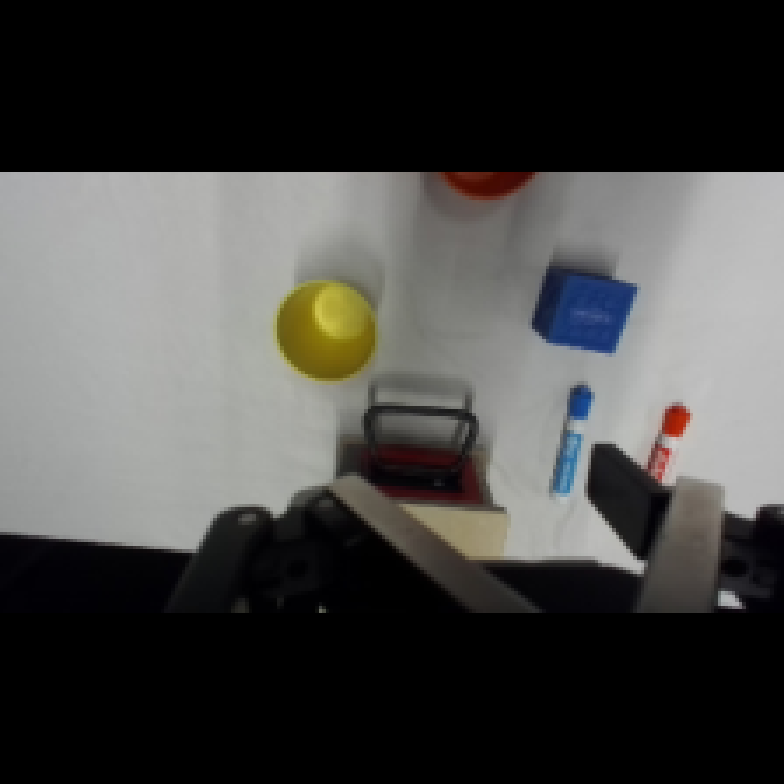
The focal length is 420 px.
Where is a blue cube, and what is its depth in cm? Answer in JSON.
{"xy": [586, 309], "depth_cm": 32.5}
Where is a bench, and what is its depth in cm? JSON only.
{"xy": [141, 351], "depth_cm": 41.7}
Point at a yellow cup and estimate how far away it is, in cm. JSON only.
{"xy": [327, 330], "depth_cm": 39.5}
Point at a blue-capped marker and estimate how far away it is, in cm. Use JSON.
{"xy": [572, 439], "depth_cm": 40.3}
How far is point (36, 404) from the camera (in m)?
0.445
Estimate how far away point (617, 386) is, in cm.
40.1
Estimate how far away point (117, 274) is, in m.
0.390
